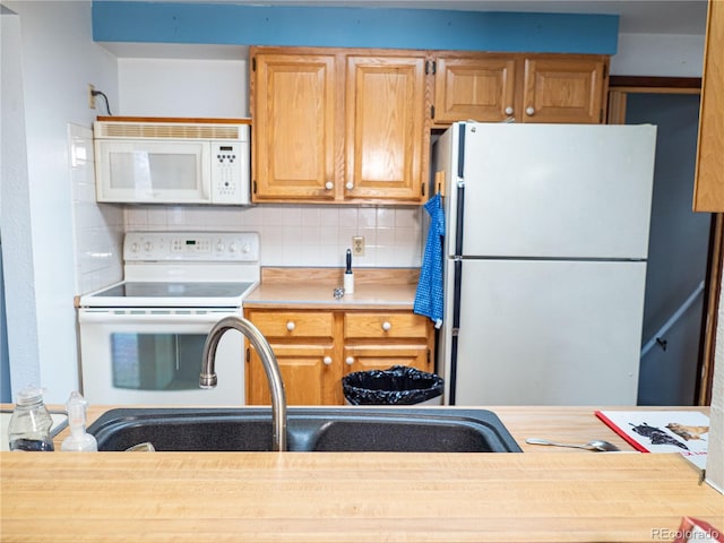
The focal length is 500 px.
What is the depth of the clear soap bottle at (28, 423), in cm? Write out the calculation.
Edges: (30, 388), (30, 451)
Real span parallel to the image plane: about 9.7 cm
Apparent span = 451 - 388 = 63 px
Depth = focal length * real span / apparent span = 500 * 9.7 / 63 = 77.0 cm
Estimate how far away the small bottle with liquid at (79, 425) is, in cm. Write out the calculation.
Edges: (77, 390), (76, 452)
Real span parallel to the image plane: about 9.3 cm
Apparent span = sqrt((77 - 76)^2 + (452 - 390)^2) = 62 px
Depth = focal length * real span / apparent span = 500 * 9.3 / 62 = 75.0 cm
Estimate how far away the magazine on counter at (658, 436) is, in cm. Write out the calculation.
Edges: (595, 415), (709, 418)
Real span parallel to the image plane: about 22.9 cm
Apparent span = sqrt((709 - 595)^2 + (418 - 415)^2) = 114 px
Depth = focal length * real span / apparent span = 500 * 22.9 / 114 = 100.4 cm
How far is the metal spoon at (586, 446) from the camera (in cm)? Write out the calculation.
Edges: (527, 444), (617, 446)
Real span parallel to the image plane: about 16.5 cm
Apparent span = sqrt((617 - 527)^2 + (446 - 444)^2) = 90 px
Depth = focal length * real span / apparent span = 500 * 16.5 / 90 = 91.7 cm
